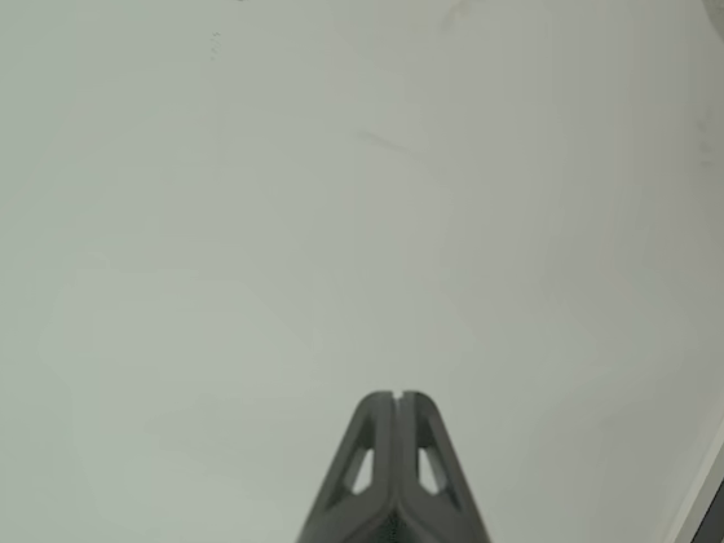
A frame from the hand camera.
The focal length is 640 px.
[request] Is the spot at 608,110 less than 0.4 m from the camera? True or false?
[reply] False
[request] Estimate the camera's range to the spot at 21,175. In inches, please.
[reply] Around 21.3 in
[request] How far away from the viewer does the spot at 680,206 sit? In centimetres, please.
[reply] Around 55.2 cm
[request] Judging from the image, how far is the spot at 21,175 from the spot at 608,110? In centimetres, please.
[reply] Around 47.8 cm
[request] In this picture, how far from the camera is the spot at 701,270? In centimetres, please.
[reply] Around 57.3 cm
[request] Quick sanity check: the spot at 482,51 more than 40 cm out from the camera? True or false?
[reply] True
